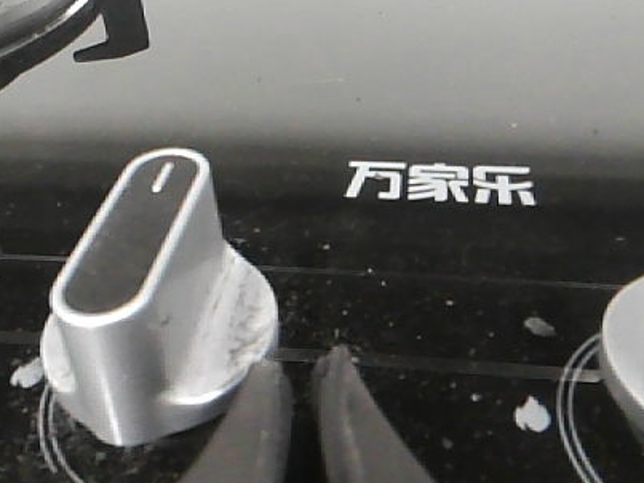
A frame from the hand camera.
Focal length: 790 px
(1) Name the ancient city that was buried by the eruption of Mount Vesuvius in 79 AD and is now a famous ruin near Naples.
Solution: The city is Pompeii.
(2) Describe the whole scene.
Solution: A close-up shows a glossy black surface that looks like a stovetop, with a silver knob on the left and part of another at the right edge. White Chinese characters are printed on the surface, which is dotted with specks and pale spots. Blurry gripper tips reach in from the bottom, and part of a metal fixture shows at the top left.
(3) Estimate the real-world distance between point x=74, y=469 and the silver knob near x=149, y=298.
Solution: 1.9 in
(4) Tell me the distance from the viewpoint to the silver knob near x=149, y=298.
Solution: 4.8 in
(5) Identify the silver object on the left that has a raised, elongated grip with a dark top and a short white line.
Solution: It is a control knob, like those used on a stove.
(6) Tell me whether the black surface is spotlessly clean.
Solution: No, it has specks and pale spots scattered across it.
